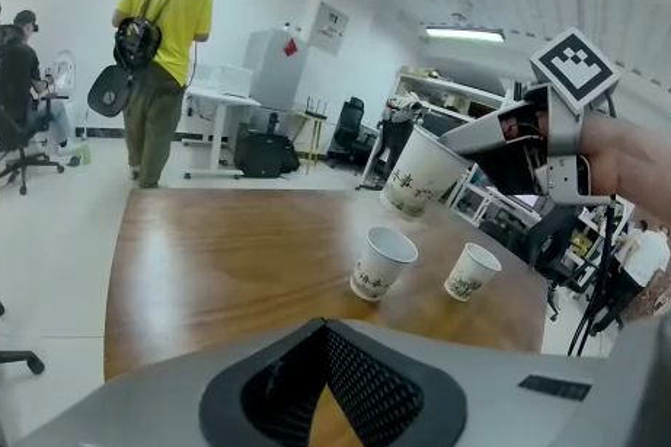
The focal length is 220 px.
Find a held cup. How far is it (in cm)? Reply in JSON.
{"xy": [424, 169], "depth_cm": 20.0}
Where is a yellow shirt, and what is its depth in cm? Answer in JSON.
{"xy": [168, 29], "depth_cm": 83.7}
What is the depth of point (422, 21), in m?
3.094
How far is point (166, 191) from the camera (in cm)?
36.7
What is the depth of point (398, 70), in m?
3.579
